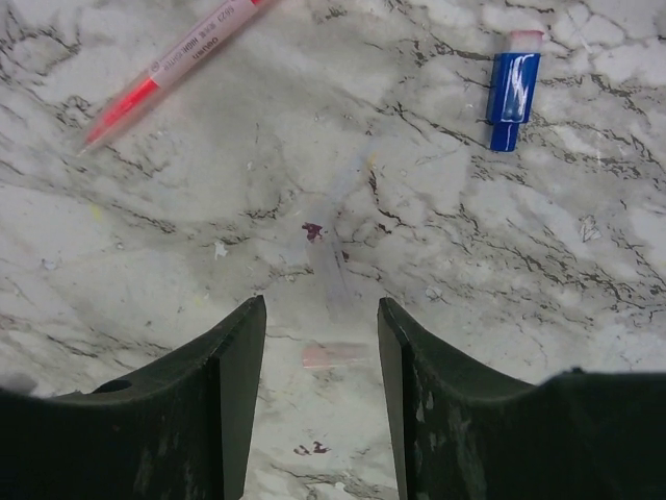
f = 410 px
### For this image, determine the depth of the blue cap near column 513, row 89. Report lengths in inches.
~5.5 inches

### How long would a straight line from point column 496, row 171 to the pink-red pen near column 177, row 57 be? Report lengths in inches.
~5.2 inches

### how far away is the pale pink cap near column 335, row 356 from the camera in this shot
Report lengths in inches.
~8.3 inches

### Depth of the pink-red pen near column 177, row 57 from the viewer? Report lengths in inches.
~6.1 inches

### how far away is point column 21, row 226 from the blue cap near column 513, row 89
Report lengths in inches.
~9.1 inches

### is point column 21, row 226 behind point column 438, row 224 depth-wise
yes

### How far off is point column 496, row 171 from whoever took this picture? Report lengths in inches.
~6.4 inches

### Distance between point column 223, row 313 and the pale pink cap near column 335, row 356 please
Report lengths in inches.
~2.4 inches

